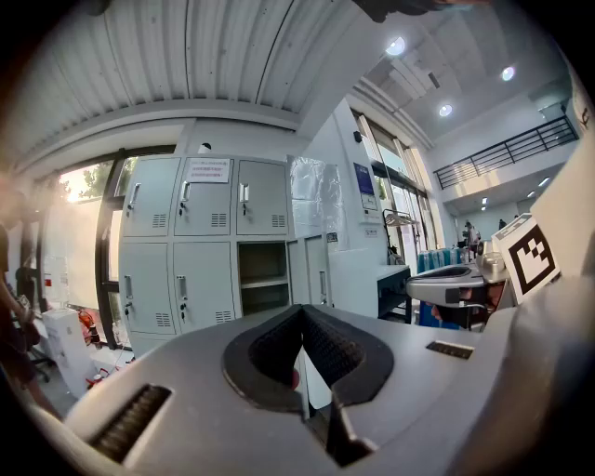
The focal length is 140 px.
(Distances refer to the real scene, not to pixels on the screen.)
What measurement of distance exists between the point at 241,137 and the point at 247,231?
114.6 cm

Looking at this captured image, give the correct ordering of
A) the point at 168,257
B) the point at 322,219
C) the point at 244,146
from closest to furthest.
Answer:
the point at 168,257
the point at 322,219
the point at 244,146

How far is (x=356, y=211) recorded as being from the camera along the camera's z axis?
162.4 centimetres

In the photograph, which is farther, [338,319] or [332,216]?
[332,216]

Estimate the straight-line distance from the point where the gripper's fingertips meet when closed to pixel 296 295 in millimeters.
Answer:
593

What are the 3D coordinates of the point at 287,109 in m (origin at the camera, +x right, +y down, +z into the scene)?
(-0.131, -1.504, 1.300)

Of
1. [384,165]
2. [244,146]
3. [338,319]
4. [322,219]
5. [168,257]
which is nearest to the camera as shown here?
[338,319]

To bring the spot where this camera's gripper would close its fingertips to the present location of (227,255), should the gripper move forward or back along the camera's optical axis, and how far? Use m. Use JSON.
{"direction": "forward", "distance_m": 0.471}

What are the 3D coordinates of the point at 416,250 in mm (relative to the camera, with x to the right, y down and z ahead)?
(2764, 305, 2720)

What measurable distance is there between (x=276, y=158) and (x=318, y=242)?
3.709 feet

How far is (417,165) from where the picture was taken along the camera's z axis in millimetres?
3860

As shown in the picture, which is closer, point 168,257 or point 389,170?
point 168,257

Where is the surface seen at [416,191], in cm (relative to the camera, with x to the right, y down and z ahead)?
(340.4, -135.7, 328.2)

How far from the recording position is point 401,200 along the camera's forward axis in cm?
270.8

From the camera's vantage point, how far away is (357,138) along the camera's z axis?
191.2cm

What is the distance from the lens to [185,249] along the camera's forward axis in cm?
50.8

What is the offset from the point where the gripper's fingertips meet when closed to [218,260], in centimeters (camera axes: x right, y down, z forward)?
(-36.2, 4.8, 45.0)

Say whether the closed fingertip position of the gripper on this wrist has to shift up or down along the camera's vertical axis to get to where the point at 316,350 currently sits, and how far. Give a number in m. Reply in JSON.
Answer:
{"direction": "down", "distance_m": 0.025}

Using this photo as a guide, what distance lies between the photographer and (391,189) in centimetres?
248.5

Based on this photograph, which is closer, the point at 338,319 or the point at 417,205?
the point at 338,319

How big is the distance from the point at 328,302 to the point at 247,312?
59.3 cm

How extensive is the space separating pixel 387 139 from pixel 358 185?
348.8 centimetres

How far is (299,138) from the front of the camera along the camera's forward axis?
1.451 metres

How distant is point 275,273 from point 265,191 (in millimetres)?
625

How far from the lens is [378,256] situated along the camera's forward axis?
5.554 ft

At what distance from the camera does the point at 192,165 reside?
1.837 feet

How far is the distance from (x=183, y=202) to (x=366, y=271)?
1055 mm
